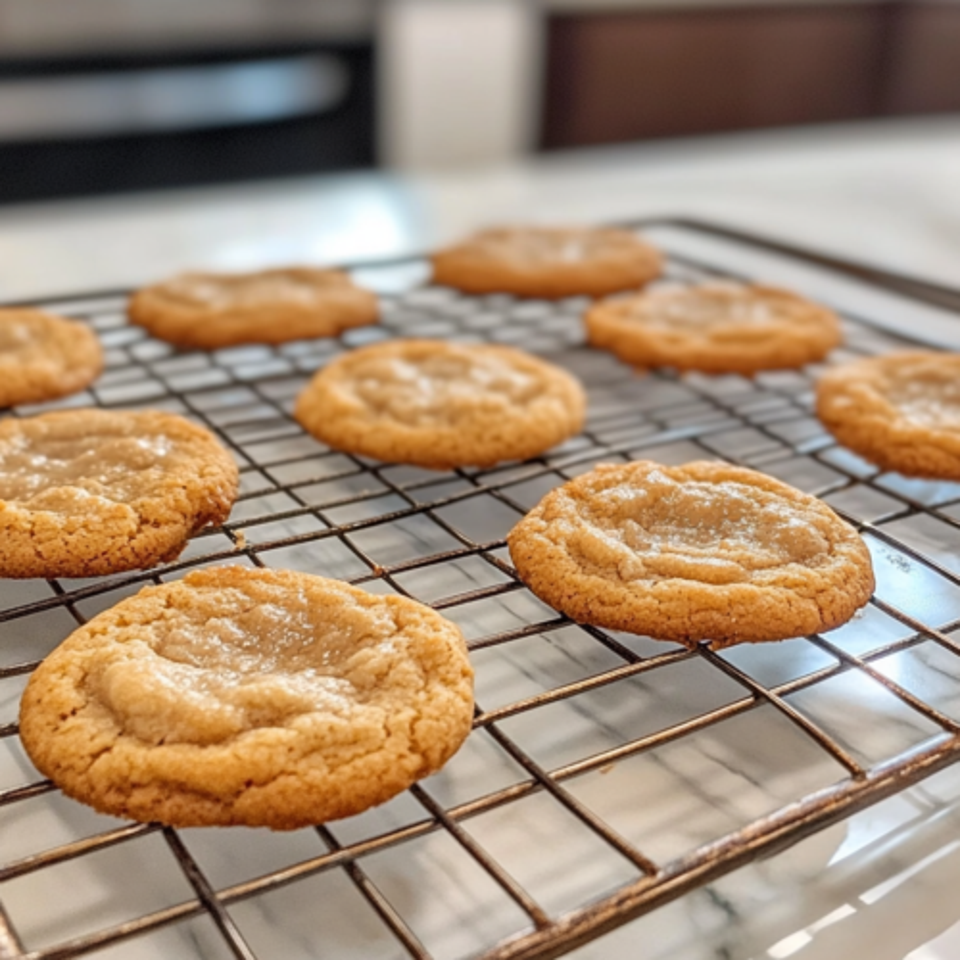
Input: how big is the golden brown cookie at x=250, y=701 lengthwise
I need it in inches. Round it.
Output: 3 in
